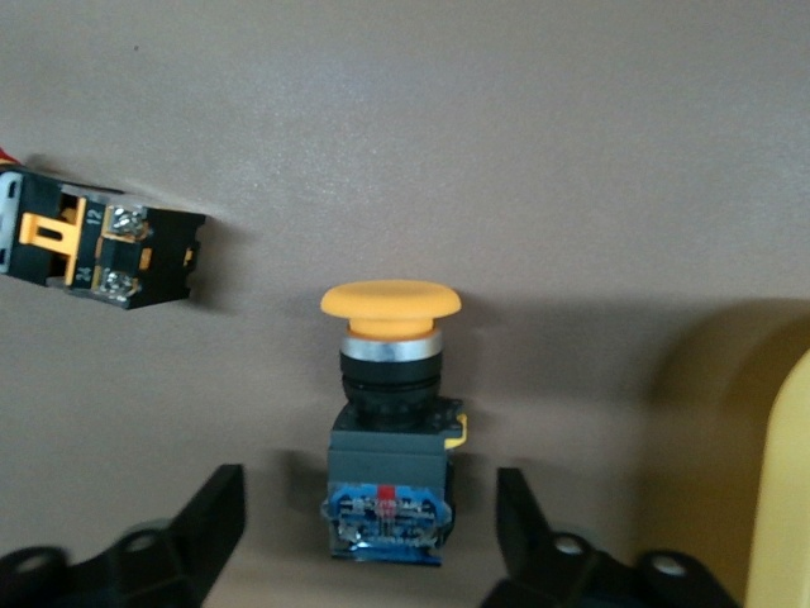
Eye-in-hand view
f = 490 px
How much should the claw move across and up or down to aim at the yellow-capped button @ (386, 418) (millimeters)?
5 millimetres right / 31 millimetres up.
